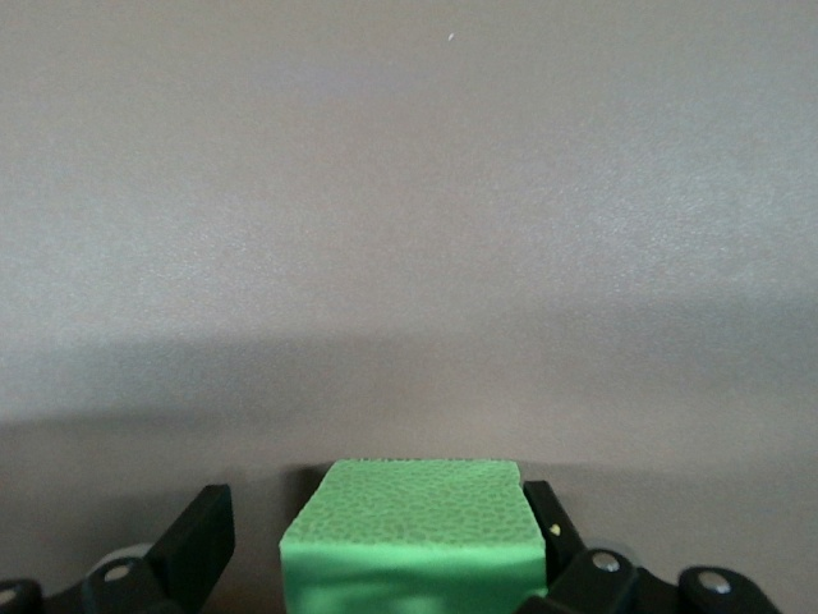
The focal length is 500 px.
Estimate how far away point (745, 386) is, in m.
0.157
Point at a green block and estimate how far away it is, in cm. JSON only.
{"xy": [393, 536], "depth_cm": 11.4}
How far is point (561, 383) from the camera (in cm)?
16.2
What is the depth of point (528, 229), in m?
0.162
